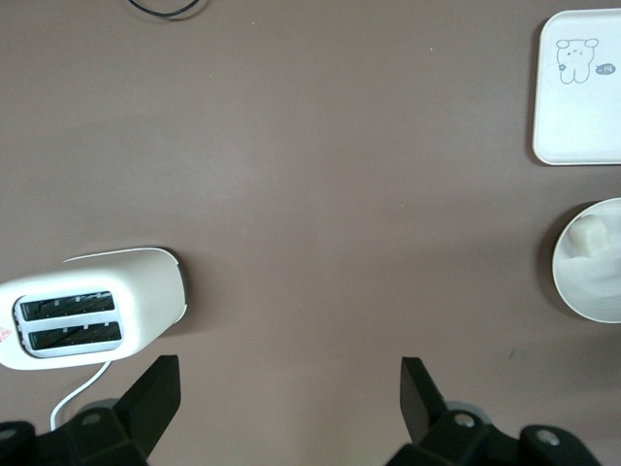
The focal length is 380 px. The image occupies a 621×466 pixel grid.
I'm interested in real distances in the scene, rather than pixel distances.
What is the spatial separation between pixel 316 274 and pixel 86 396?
47.7cm

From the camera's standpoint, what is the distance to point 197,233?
2.050 feet

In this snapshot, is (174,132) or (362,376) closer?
(174,132)

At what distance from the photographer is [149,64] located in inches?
23.26

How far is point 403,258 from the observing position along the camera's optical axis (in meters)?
0.615

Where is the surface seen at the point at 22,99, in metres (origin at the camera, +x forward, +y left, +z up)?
(0.607, 0.473, 0.224)

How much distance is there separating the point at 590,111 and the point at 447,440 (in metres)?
0.656

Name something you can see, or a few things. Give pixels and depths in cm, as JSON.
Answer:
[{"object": "toaster", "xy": [92, 316], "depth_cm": 51.0}]

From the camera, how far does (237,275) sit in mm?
632

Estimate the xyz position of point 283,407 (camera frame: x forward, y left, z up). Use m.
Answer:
(0.661, 0.052, -0.300)

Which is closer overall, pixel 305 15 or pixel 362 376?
pixel 305 15

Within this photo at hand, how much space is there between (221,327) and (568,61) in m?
0.689

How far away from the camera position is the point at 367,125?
58.9cm

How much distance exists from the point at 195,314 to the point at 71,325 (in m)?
0.184

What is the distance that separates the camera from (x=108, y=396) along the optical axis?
67.4 cm

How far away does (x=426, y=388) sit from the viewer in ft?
0.408

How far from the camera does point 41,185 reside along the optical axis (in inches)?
24.64

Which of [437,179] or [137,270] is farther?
[437,179]
